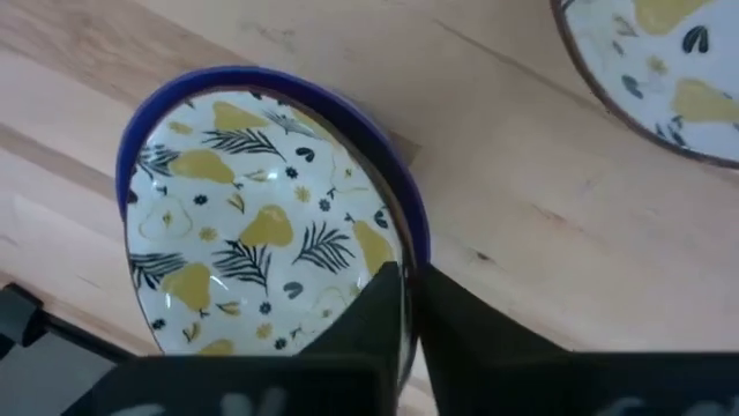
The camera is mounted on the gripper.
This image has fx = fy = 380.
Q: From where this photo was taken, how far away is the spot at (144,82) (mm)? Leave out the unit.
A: 169
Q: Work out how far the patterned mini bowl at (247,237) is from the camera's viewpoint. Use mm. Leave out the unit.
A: 153
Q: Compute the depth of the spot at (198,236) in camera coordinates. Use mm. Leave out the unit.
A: 150
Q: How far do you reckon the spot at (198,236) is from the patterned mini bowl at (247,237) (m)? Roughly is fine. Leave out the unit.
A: 0.02
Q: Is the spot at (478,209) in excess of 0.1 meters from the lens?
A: yes
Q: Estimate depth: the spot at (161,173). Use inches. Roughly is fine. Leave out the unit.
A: 5
